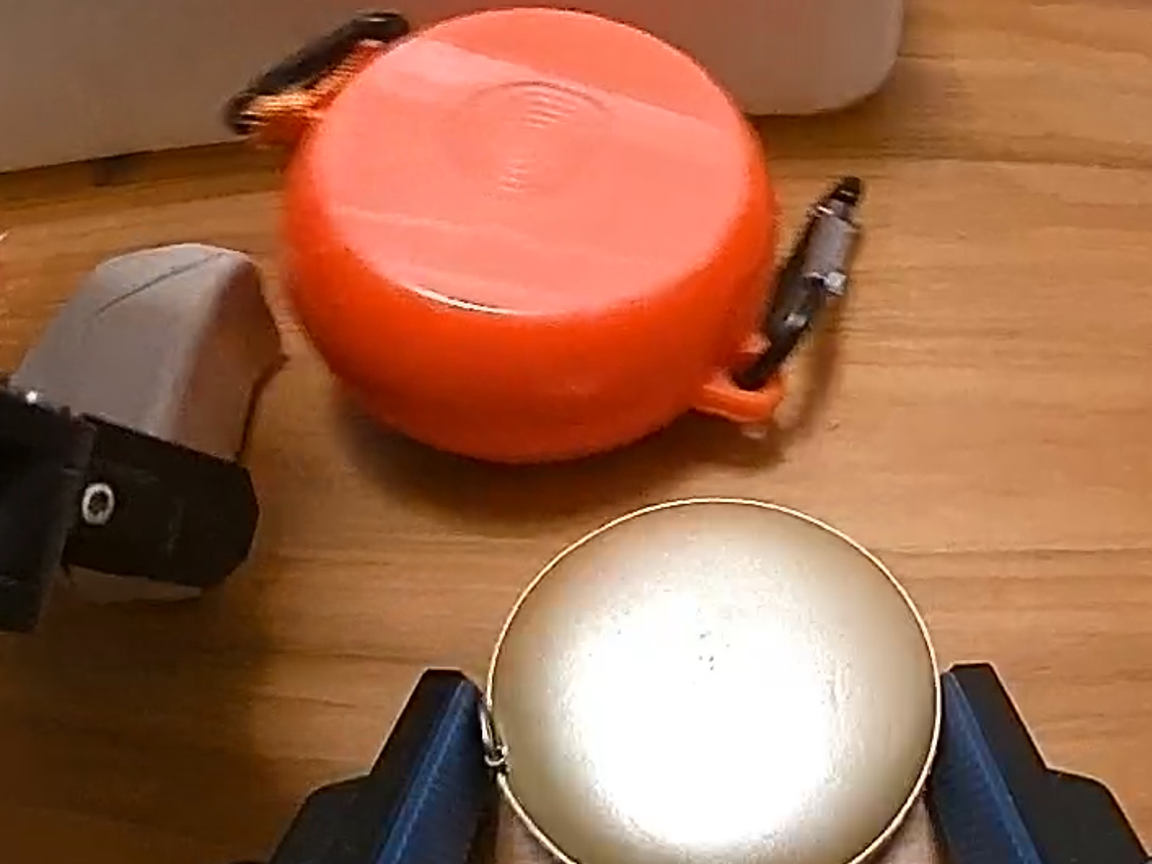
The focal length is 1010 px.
Operator: Do you think the round orange case at pixel [528, 209] is too wide for the gripper fingers if they open to 20 cm? (Y/N)
Robot: N.
Operator: Would a person carrying the round orange case at pixel [528, 209] over to the gold round compact have to move it toward the right or the left side of the photo?
Robot: right
Operator: To land on the round orange case at pixel [528, 209], should the gold round compact move up or down on screen?
Robot: up
